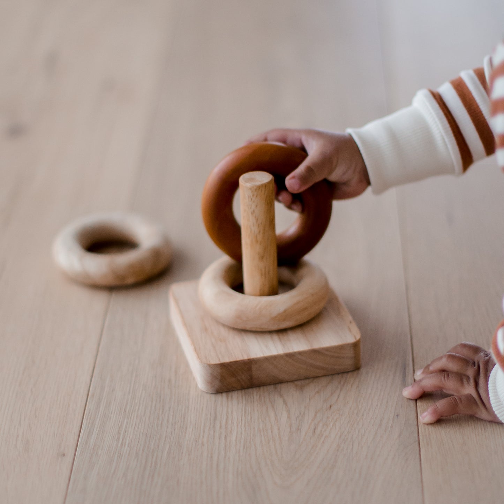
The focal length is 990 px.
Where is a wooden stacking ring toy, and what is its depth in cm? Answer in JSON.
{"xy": [262, 309], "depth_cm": 53.3}
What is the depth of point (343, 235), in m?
0.668
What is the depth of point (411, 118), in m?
0.588
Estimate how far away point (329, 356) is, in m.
0.536
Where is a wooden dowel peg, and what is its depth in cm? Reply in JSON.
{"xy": [259, 234], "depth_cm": 53.2}
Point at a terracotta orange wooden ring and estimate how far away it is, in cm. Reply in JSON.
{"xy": [279, 170], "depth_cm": 54.7}
